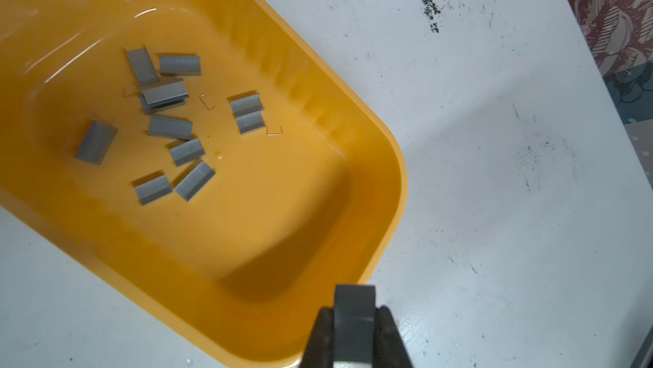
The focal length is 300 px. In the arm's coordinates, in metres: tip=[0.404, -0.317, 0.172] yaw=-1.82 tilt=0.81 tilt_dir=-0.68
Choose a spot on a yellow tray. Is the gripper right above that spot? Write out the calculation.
Yellow tray: pixel (343, 118)
Spot straight below the gripper: (349, 323)
Offset right in the picture: about 0.044 m
Offset up in the picture: about 0.105 m
Picture right, in the arm's axes = (cos(yaw), sin(yaw)) = (cos(-1.82), sin(-1.82)) = (-0.247, -0.969)
Picture up, in the arm's axes = (-sin(yaw), cos(yaw)) = (0.969, -0.247)
Move = offset right * picture right + offset up * picture up = 0.044 * (-0.247, -0.969) + 0.105 * (0.969, -0.247) = (0.091, -0.069) m
New position = tip + move = (0.404, -0.317) + (0.091, -0.069) = (0.495, -0.386) m
Distance to move = sqrt(0.091^2 + (-0.069)^2) = 0.114 m
Lined up (within 0.02 m)? 0.114 >= 0.02, so no
